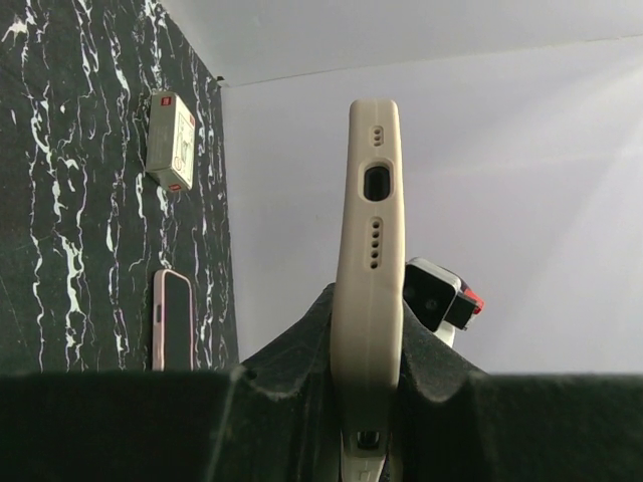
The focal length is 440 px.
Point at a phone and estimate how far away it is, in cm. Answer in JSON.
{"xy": [367, 313], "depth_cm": 8.6}
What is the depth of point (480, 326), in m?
0.762
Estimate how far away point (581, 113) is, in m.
0.821
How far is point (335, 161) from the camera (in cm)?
83.3
